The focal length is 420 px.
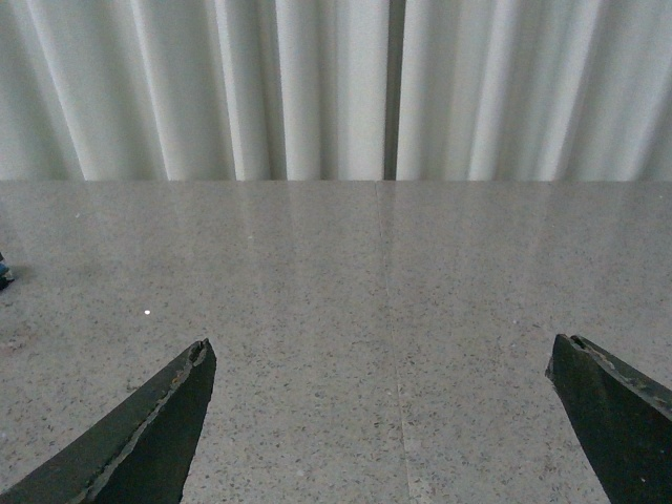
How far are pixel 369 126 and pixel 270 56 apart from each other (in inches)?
6.97

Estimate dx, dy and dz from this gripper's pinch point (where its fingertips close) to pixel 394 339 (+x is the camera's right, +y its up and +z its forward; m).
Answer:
(0.039, -0.044, 0.237)

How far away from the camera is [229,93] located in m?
0.614

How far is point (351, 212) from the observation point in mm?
555

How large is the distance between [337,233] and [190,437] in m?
0.422

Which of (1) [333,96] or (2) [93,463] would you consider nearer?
(2) [93,463]

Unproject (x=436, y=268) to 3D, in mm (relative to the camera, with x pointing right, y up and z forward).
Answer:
(103, -12, 431)

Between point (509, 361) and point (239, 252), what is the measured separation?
0.292m

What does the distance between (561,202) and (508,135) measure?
138mm

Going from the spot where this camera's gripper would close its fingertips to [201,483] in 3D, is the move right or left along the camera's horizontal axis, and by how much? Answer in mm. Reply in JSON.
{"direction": "left", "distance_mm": 84}

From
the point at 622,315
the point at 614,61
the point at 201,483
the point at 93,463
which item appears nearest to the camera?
the point at 93,463

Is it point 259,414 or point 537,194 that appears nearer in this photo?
point 259,414

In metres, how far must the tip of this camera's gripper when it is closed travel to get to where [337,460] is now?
0.176

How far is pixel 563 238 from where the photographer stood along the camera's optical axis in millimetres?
488

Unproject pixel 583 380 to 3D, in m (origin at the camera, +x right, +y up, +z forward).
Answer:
(0.053, -0.026, 0.088)

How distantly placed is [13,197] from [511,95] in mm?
750

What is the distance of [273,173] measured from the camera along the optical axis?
706 millimetres

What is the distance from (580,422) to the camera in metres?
0.090

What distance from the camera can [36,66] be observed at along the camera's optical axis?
61.7 centimetres

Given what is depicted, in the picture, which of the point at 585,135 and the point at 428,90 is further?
the point at 585,135

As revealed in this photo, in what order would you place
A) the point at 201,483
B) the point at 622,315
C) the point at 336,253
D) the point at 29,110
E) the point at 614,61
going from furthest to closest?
the point at 29,110 > the point at 614,61 > the point at 336,253 > the point at 622,315 > the point at 201,483

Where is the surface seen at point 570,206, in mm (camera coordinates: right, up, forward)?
(323, 70, 573)

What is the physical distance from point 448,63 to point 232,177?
0.390 m

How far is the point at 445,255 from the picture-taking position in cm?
45.5

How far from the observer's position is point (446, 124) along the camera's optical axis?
2.138ft

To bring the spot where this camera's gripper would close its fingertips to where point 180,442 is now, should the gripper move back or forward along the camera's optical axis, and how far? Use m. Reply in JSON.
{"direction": "back", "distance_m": 0.018}

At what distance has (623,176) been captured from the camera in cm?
66.3
